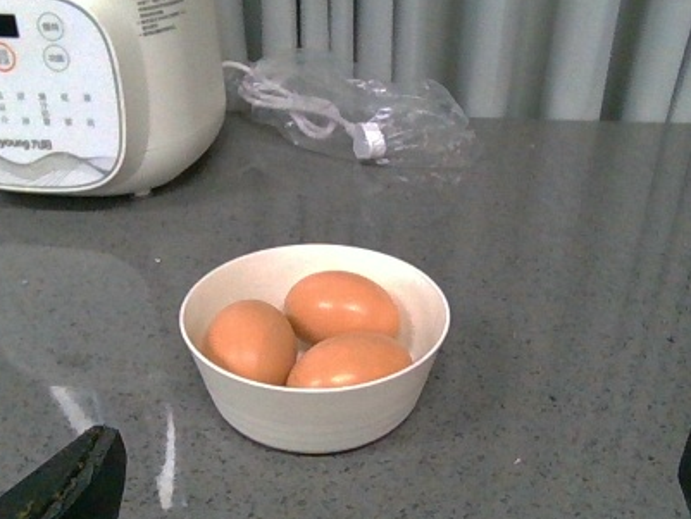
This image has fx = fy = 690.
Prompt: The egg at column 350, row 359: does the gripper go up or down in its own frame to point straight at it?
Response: Down.

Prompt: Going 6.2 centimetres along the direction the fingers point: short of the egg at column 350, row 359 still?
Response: Yes.

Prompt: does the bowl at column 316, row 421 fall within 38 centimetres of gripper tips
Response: Yes.

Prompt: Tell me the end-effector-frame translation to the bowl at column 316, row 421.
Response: Left: 1.5 centimetres, then down: 10.9 centimetres, then forward: 13.2 centimetres.

